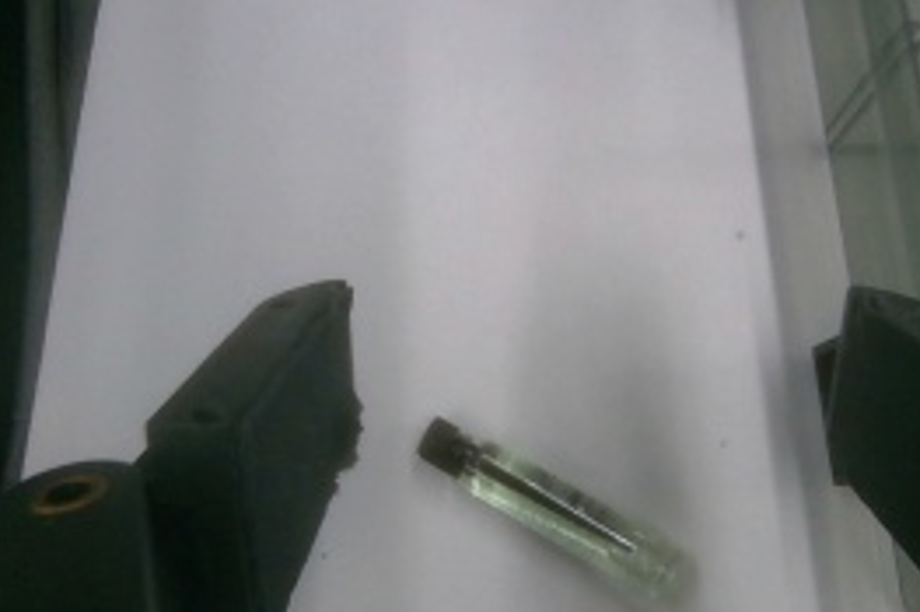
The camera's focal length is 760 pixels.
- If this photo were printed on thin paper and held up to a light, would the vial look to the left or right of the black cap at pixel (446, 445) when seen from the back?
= left
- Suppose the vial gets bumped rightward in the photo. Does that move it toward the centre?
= no
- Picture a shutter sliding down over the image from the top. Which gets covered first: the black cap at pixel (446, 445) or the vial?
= the black cap
